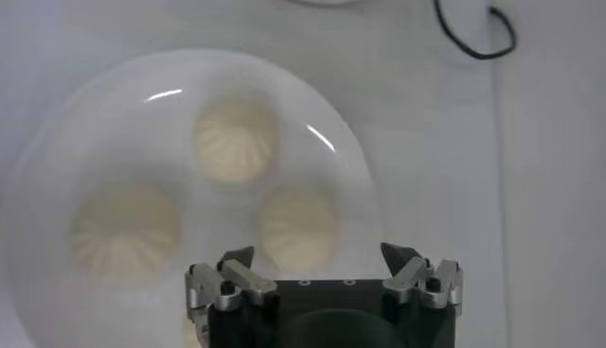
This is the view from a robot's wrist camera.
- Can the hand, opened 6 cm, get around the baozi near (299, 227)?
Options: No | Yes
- No
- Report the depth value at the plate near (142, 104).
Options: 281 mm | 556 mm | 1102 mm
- 281 mm
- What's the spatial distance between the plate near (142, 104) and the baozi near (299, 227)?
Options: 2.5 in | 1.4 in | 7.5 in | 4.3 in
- 7.5 in
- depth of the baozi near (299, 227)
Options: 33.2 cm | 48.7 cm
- 33.2 cm
